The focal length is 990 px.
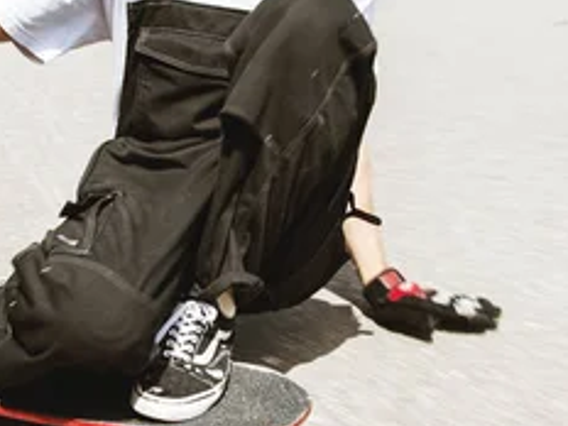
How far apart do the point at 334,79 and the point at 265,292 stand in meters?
0.59

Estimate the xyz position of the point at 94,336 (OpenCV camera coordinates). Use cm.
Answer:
(-40, 26, 209)

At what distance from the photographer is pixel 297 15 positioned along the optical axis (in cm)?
226

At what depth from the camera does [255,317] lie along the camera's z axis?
305cm

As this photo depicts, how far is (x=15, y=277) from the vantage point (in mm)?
2229

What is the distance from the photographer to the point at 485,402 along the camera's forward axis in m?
2.49

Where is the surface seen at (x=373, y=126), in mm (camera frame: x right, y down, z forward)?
(448, -440, 4995)

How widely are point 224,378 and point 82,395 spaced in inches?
12.6

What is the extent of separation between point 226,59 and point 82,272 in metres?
0.63

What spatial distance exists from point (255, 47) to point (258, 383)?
773mm

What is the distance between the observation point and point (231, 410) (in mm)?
2221

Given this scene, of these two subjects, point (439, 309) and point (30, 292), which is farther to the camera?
point (439, 309)

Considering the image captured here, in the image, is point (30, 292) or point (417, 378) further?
point (417, 378)

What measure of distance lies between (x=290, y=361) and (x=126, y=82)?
877mm

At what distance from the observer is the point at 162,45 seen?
94.9 inches

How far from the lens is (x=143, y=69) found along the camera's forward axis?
2.45 metres

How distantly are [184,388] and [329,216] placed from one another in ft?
1.94

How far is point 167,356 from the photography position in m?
2.28

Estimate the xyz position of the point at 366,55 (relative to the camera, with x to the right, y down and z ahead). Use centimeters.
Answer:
(19, -37, 232)

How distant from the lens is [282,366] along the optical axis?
2711 millimetres
